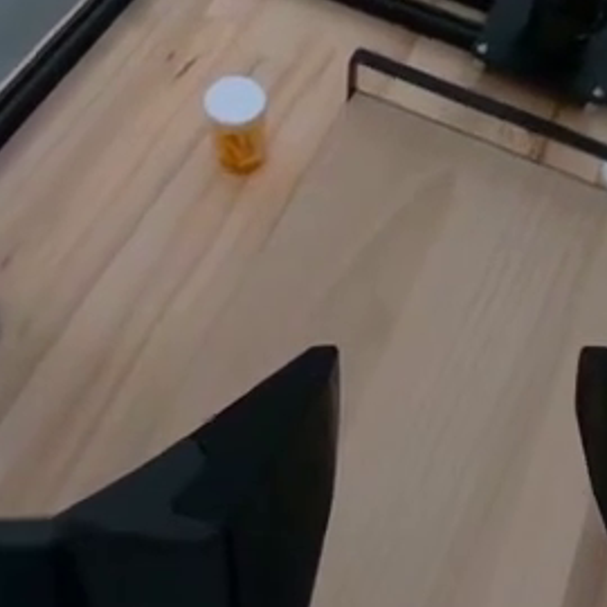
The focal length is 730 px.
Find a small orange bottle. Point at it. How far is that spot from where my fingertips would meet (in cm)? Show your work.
Where the fingertips would meet: at (468, 385), depth ~ 11.0 cm
Small orange bottle: at (232, 95), depth ~ 52.9 cm
Forward = object depth - fingertip depth = 52.9 - 11.0 = 41.9 cm
Right of the fingertips ~ -13.2 cm
Down from the fingertips ~ -13.8 cm
Total distance = sqrt(forward**2 + right**2 + down**2) = sqrt(41.9**2 + (-13.2)**2 + (-13.8)**2) = 46.0 cm
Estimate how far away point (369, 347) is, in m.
0.357
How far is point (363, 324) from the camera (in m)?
0.362
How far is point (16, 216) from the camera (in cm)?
53.4
